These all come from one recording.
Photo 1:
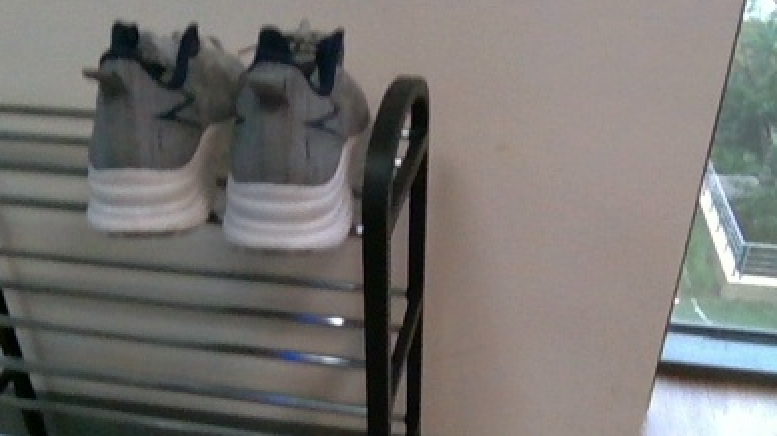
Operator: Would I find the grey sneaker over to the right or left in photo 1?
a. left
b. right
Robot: a
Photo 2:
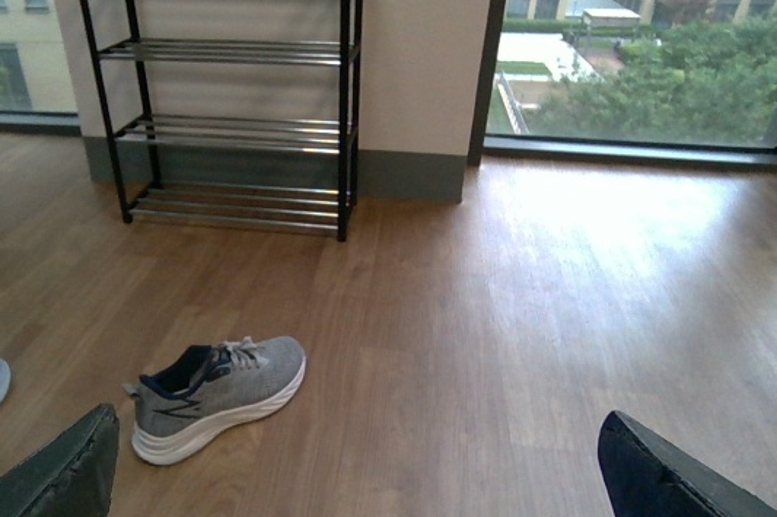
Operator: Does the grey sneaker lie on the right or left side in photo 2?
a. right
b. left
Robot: b
